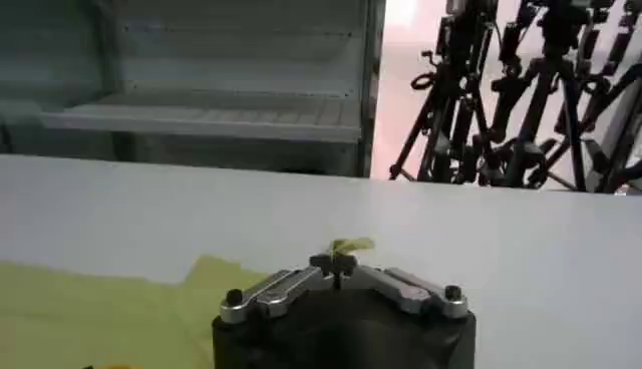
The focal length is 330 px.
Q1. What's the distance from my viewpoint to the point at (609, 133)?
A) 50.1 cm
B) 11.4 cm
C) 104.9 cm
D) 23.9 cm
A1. C

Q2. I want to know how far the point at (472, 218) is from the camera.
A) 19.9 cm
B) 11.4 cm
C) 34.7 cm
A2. C

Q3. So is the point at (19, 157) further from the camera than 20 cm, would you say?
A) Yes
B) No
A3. A

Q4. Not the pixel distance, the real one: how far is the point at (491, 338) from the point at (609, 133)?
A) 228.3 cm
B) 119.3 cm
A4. B

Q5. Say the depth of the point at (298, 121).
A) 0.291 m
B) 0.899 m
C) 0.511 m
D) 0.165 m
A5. B

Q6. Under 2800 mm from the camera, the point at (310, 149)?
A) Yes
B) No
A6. A

